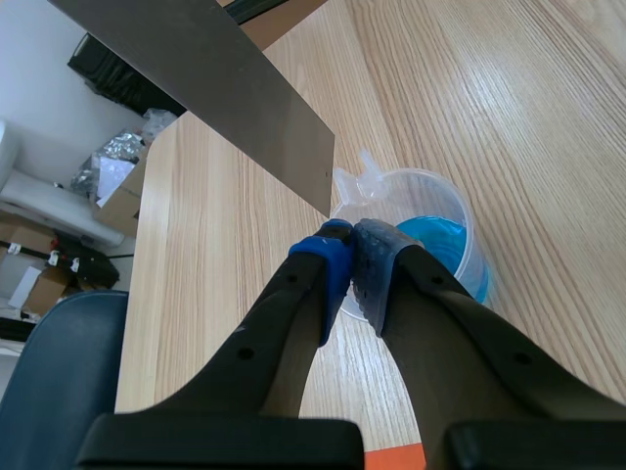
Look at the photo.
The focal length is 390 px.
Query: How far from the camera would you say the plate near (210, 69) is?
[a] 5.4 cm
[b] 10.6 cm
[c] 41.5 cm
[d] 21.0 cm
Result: b
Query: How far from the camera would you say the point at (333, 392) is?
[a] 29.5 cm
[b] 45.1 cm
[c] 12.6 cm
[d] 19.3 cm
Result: a
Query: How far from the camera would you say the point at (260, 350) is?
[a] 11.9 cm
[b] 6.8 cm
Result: b
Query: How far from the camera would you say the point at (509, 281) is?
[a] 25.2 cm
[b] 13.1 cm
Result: a
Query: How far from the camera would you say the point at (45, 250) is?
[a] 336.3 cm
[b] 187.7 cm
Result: b
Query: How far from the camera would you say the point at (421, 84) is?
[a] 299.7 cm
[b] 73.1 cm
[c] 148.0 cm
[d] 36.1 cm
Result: d
